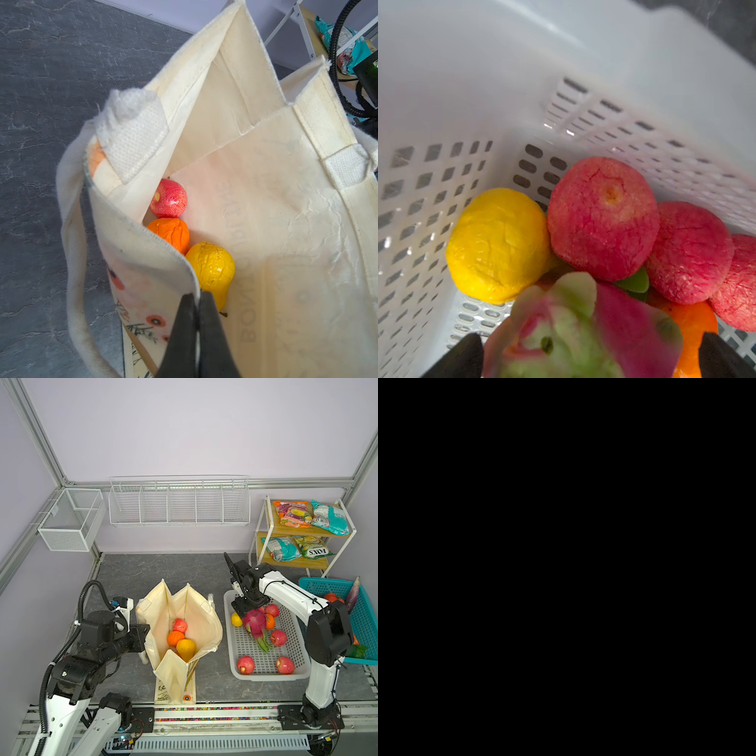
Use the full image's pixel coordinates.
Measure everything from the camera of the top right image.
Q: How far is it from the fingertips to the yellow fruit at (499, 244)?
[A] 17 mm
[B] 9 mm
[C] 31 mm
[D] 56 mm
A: D
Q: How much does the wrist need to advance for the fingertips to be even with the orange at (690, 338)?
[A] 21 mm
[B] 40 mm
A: B
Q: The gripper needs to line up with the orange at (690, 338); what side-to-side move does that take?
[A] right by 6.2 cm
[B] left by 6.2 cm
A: A
